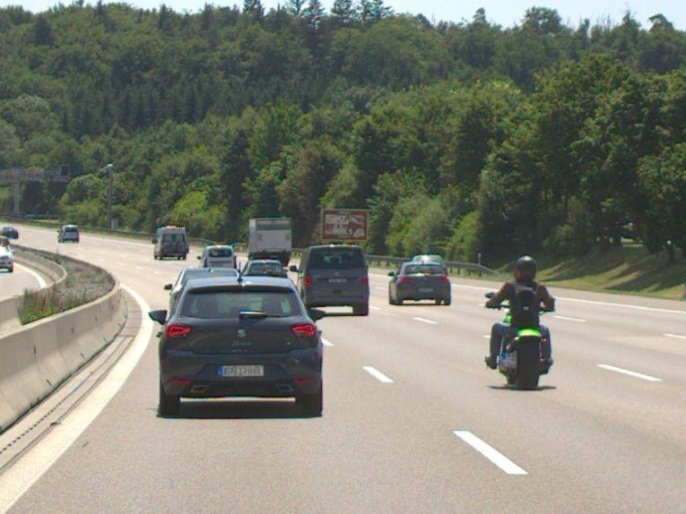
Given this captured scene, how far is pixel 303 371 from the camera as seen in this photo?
29659mm

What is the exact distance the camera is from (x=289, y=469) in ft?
74.9

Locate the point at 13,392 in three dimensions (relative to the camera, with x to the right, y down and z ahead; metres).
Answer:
(-3.06, 1.26, 28.47)

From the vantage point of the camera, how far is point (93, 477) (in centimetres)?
2192

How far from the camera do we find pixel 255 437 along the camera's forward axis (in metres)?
27.0

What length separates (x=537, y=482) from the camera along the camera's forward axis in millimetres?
21614

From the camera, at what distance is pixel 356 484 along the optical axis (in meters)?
21.2

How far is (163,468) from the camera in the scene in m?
23.0

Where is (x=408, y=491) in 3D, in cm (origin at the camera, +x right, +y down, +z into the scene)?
(44, 157, 2068)

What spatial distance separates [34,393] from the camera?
30492 millimetres

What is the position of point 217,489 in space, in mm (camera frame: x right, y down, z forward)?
(-849, 1568, 20825)

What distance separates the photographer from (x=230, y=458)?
2416 centimetres
